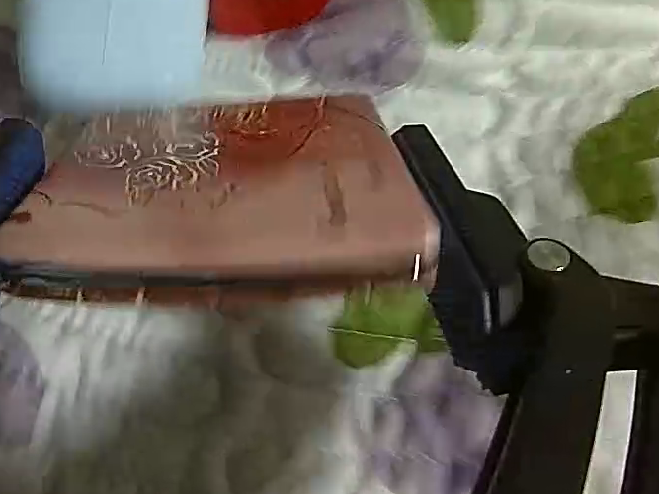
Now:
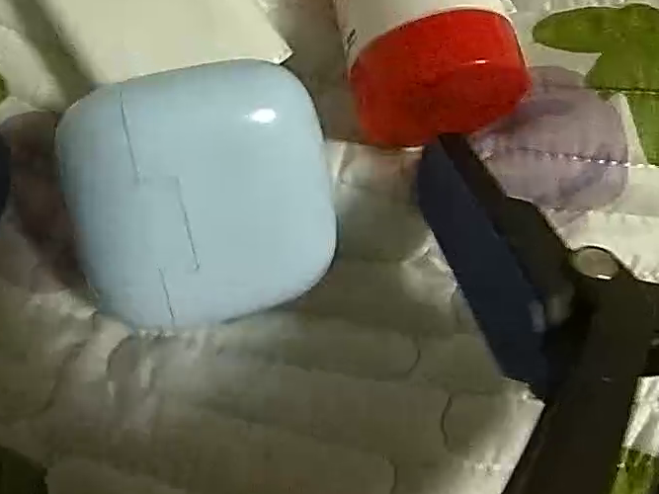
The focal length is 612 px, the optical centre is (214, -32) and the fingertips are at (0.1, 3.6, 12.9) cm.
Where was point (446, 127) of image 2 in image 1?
[274, 20]
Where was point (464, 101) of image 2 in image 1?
out of view
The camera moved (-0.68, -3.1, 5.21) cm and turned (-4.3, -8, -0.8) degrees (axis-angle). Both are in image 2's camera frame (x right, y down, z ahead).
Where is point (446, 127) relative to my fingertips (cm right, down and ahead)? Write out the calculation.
Match in image 1: (274, 20)
Lens distortion: too large to triangulate
Estimated depth ≈ 11.5 cm
Right of the camera ≈ 4.7 cm
Down from the camera ≈ 3.2 cm
From the fingertips = (right, down, depth) − fingertips = (4.7, 3.2, 11.5) − (0.1, 3.6, 12.9) = (4.6, -0.4, -1.4) cm
Is that point where the fingertips would close? maybe
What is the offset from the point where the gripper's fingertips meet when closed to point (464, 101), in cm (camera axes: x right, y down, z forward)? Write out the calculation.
Match in image 1: out of view, so can't triangulate
Estimated depth ≈ 10.9 cm
Right of the camera ≈ 4.8 cm
Down from the camera ≈ 2.6 cm
From the fingertips = (right, down, depth) − fingertips = (4.8, 2.6, 10.9) − (0.1, 3.6, 12.9) = (4.7, -1.0, -2.0) cm
Is that point where the fingertips would close? maybe
